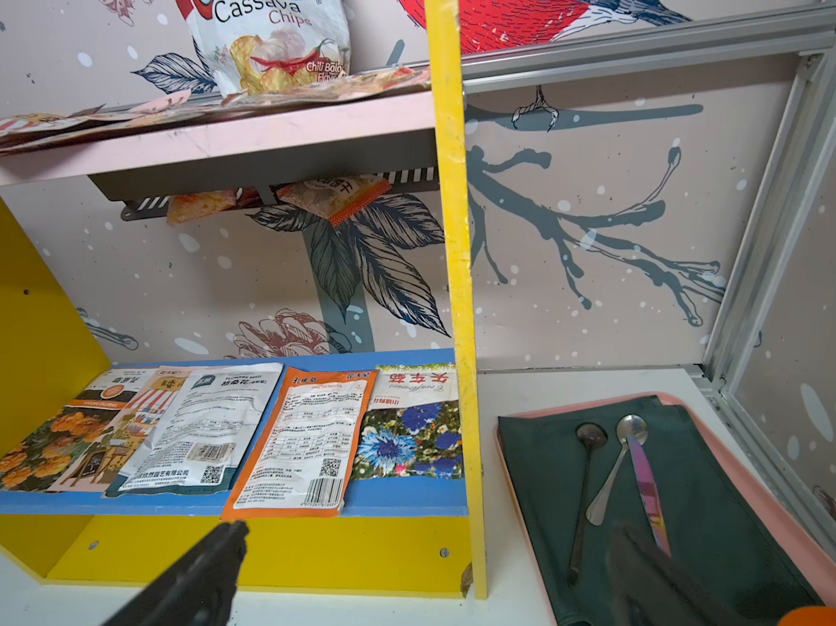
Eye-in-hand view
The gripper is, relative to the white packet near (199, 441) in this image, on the right.
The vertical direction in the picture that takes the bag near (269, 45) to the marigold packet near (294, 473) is down.
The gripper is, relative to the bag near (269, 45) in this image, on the right.
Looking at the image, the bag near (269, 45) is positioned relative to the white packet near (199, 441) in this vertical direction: up.
